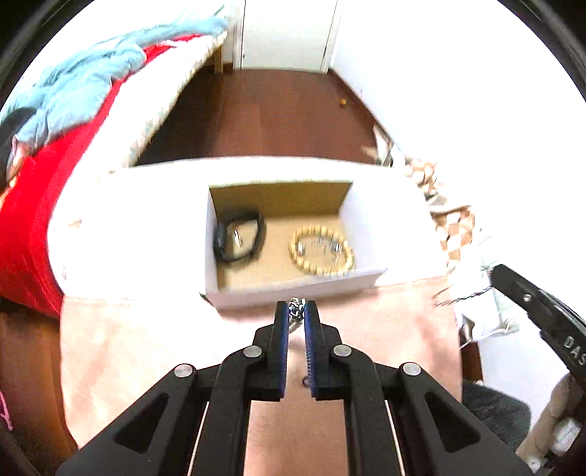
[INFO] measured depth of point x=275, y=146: 102.6 cm
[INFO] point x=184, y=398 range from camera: 5.2 cm
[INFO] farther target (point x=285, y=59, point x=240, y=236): point x=285, y=59
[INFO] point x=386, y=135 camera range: 115.7 cm
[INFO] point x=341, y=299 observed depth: 25.4 cm
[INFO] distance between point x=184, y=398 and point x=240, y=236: 22.9 cm
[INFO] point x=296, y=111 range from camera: 122.8 cm
